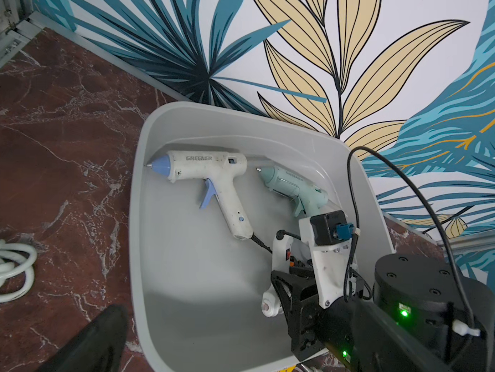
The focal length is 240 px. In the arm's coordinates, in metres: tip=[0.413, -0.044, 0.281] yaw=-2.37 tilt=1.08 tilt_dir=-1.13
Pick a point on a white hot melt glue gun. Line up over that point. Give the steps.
White hot melt glue gun: pixel (275, 261)
Going straight down, the gripper lands at: (142, 317)
Gap right in the image ≈ 0.179 m
Gap up in the image ≈ 0.069 m
Image right, in the arm's axes = (cos(yaw), sin(yaw)) = (cos(-2.37), sin(-2.37)) = (-0.717, -0.697)
Image up, in the arm's axes = (-sin(yaw), cos(yaw)) = (0.697, -0.717)
Move = gap right · image right + gap up · image up = 0.179 · (-0.717, -0.697) + 0.069 · (0.697, -0.717) = (-0.080, -0.174) m
Target = tip + move = (0.413, -0.044) + (-0.080, -0.174) = (0.333, -0.218) m
Distance to move = √((-0.080)² + (-0.174)²) = 0.192 m
Lined up already (within 0.02 m)? 0.192 ≥ 0.02, so no
